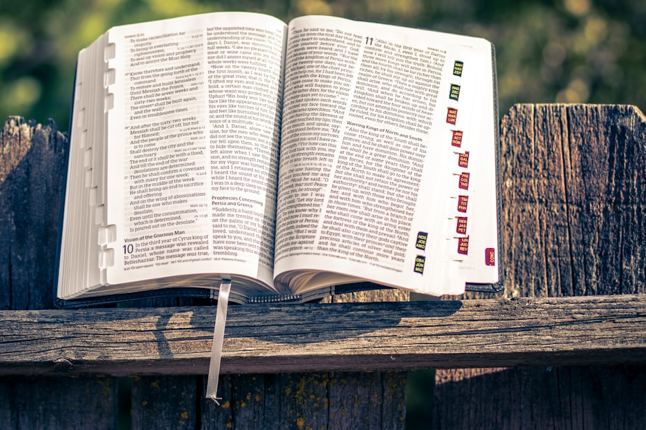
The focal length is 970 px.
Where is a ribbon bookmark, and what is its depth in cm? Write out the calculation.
Position in the image: (217, 341)
Endpoints: (212, 399), (225, 278)
Size in the image = √((225 - 212)² + (399 - 278)²) = 122 px
Physical size ≈ 7.9 cm
Distance = focal length × physical size / size in the image = 970 × 7.9 / 122 = 62.8 cm
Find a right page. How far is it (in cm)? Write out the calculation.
Position in the image: (385, 159)
Endpoints: (374, 23), (394, 287)
Size in the image = √((394 - 374)² + (287 - 23)²) = 265 px
Physical size ≈ 17.8 cm
Distance = focal length × physical size / size in the image = 970 × 17.8 / 265 = 65.2 cm
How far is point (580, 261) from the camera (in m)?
0.711
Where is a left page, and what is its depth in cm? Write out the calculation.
Position in the image: (189, 153)
Endpoints: (174, 285), (207, 15)
Size in the image = √((207 - 174)² + (285 - 15)²) = 272 px
Physical size ≈ 18.4 cm
Distance = focal length × physical size / size in the image = 970 × 18.4 / 272 = 65.6 cm
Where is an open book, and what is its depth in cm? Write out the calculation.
Position in the image: (280, 158)
Endpoints: (68, 165), (497, 156)
Size in the image = √((497 - 68)² + (165 - 156)²) = 429 px
Physical size ≈ 29.0 cm
Distance = focal length × physical size / size in the image = 970 × 29.0 / 429 = 65.6 cm
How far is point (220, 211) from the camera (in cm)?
63.5
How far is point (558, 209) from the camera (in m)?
0.722
